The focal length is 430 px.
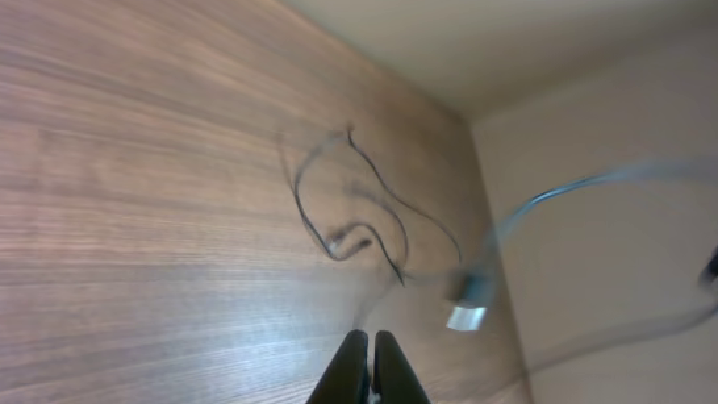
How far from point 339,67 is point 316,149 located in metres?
0.182

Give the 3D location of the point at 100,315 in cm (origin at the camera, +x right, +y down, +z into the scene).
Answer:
(-19.4, 8.5, 32.7)

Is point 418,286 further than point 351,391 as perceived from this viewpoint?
Yes

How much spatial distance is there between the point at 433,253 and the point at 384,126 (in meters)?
0.242

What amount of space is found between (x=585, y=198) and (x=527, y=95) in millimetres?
278

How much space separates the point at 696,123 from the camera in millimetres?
814

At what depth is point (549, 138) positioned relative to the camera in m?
0.998

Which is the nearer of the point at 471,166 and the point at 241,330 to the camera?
the point at 241,330

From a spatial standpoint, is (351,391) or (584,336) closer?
(351,391)

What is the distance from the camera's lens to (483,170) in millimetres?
1098

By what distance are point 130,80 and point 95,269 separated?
0.176 metres

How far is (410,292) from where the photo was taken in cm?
67.6

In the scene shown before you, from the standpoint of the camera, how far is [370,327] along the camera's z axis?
572 mm

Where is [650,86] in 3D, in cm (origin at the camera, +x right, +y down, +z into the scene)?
(61.6, -24.5, 86.9)

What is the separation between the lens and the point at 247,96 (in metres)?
0.511

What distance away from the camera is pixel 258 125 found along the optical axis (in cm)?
51.1

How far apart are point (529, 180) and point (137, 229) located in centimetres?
89.3

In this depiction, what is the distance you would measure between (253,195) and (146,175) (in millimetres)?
117

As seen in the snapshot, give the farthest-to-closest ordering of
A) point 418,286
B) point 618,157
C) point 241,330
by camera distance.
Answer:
point 618,157, point 418,286, point 241,330

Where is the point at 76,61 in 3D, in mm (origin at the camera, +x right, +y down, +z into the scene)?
(-238, -119, 366)

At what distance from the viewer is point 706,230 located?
787mm

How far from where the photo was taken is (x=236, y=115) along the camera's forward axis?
49.0 cm

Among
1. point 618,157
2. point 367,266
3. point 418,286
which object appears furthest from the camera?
point 618,157
